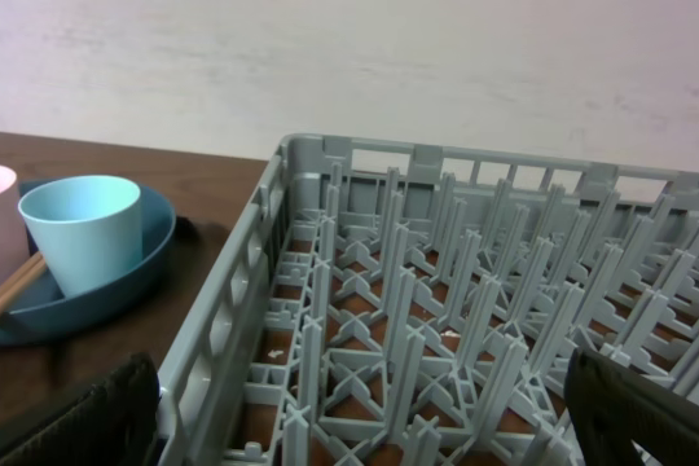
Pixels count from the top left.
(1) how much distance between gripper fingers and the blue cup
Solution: 313 mm
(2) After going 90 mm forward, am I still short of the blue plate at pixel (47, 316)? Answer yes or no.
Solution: yes
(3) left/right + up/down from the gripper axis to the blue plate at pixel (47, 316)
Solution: 197 mm left; 90 mm down
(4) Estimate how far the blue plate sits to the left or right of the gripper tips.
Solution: 197 mm left
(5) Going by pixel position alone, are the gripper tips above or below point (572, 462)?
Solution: above
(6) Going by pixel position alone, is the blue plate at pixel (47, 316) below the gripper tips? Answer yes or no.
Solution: no
